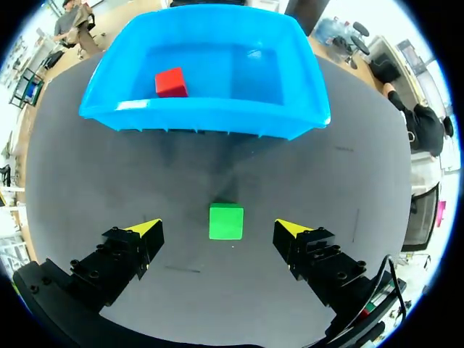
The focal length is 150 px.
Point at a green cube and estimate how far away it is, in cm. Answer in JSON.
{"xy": [226, 215], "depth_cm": 12.9}
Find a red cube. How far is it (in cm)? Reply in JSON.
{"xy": [170, 83], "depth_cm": 13.6}
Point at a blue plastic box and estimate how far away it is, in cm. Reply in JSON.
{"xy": [247, 61], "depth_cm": 17.4}
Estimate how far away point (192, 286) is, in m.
0.146
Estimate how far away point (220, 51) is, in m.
0.173
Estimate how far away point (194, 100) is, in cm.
9.3
